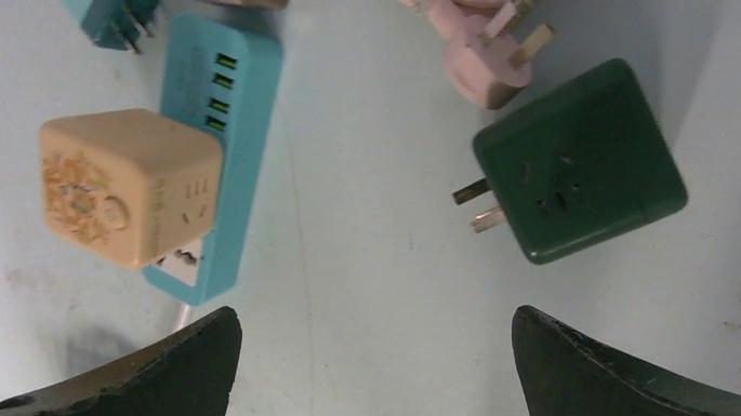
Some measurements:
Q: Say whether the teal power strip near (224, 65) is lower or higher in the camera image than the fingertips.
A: Higher
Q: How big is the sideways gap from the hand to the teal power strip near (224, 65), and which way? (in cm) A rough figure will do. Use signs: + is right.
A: -7
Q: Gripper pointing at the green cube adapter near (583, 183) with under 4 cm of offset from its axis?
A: No
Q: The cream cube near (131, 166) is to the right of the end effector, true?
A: No
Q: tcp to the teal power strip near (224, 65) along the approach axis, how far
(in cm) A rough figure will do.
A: 14
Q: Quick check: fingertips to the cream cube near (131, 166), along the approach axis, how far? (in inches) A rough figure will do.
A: 3
